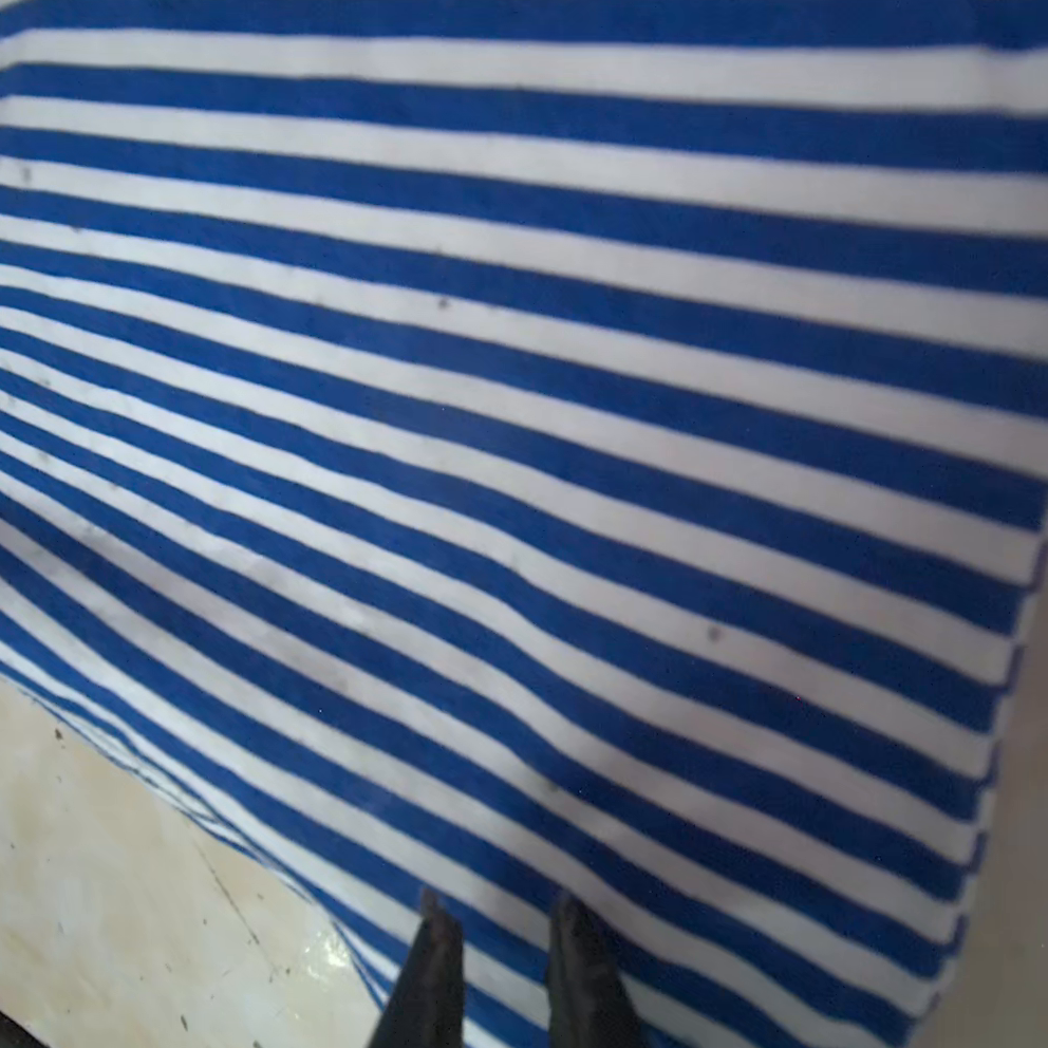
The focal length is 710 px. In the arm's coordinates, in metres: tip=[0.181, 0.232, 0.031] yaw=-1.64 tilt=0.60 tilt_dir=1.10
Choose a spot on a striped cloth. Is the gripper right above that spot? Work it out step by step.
Striped cloth: pixel (407, 358)
Going straight down, the gripper lands at: (546, 884)
Error right in the picture ≈ -0.017 m
Error up in the picture ≈ 0.071 m
Picture right, in the arm's axes = (cos(yaw), sin(yaw)) = (cos(-1.64), sin(-1.64)) = (-0.069, -0.998)
Picture up, in the arm's axes = (-sin(yaw), cos(yaw)) = (0.998, -0.069)
Move = error right × picture right + error up × picture up = -0.017 × (-0.069, -0.998) + 0.071 × (0.998, -0.069) = (0.072, 0.012) m
New position = tip + move = (0.181, 0.232) + (0.072, 0.012) = (0.253, 0.244) m
Length of the move = √(0.072² + 0.012²) = 0.073 m
Lined up (within 0.02 m)? 0.073 ≥ 0.02, so no
